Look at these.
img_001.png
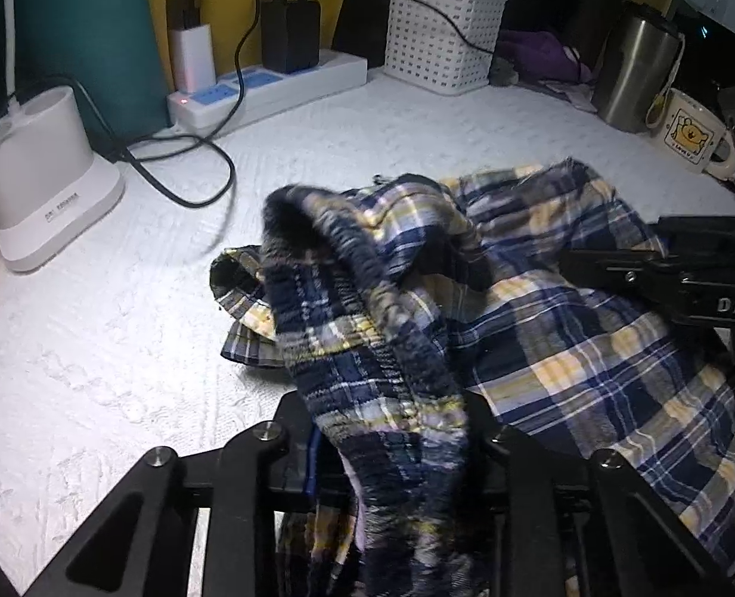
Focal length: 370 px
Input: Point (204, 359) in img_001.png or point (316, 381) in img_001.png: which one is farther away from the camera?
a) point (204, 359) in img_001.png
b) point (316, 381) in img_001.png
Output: a) point (204, 359) in img_001.png
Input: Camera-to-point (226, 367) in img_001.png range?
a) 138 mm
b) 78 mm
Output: a) 138 mm
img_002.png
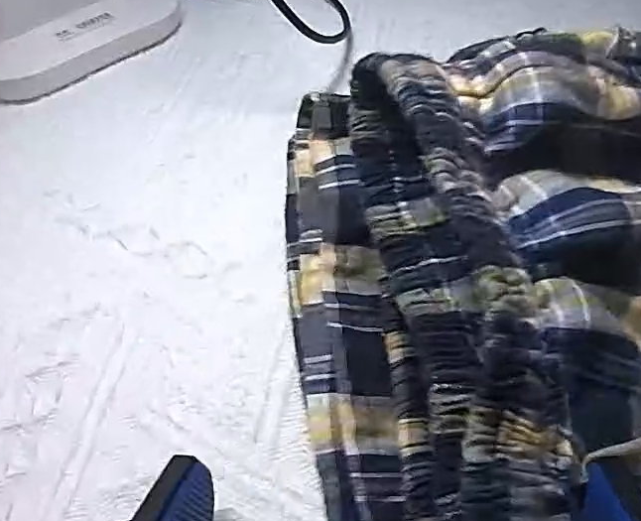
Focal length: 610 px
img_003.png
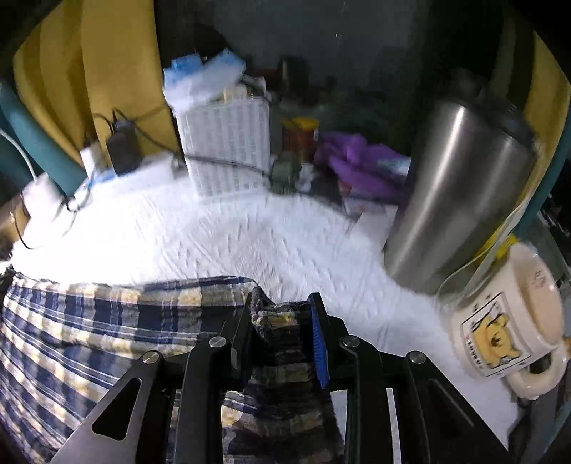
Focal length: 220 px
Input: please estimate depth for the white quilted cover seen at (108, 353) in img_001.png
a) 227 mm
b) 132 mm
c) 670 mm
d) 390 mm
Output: b) 132 mm
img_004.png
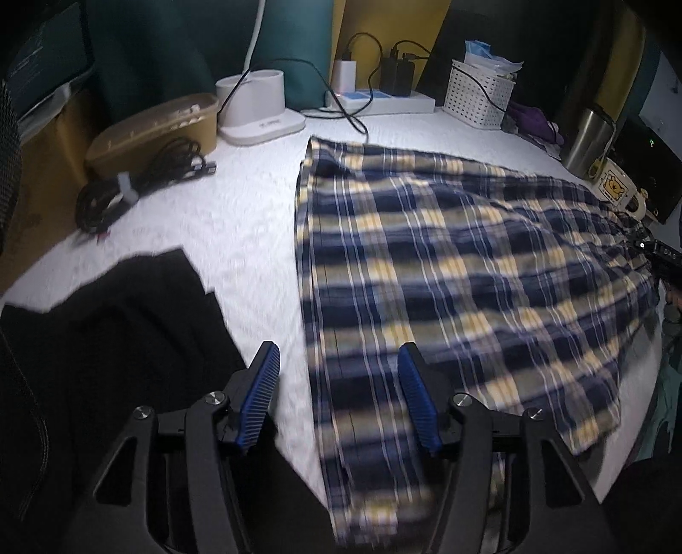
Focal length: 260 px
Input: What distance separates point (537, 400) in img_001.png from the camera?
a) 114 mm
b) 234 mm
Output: a) 114 mm
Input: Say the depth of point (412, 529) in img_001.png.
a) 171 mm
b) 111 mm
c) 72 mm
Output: c) 72 mm
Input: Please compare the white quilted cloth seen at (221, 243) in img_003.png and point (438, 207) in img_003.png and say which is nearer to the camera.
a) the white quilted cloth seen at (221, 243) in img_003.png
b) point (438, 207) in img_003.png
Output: b) point (438, 207) in img_003.png
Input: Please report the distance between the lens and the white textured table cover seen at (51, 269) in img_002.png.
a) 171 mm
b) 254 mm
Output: a) 171 mm
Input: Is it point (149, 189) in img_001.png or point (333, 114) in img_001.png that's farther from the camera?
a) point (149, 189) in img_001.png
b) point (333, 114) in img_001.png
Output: b) point (333, 114) in img_001.png
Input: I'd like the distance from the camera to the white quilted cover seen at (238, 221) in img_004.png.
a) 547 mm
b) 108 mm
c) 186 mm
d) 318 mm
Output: c) 186 mm
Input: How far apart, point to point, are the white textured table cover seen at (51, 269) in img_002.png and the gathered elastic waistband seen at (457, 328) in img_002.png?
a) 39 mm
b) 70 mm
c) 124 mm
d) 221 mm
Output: c) 124 mm
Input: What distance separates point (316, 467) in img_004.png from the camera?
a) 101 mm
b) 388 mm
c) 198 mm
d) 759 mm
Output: a) 101 mm
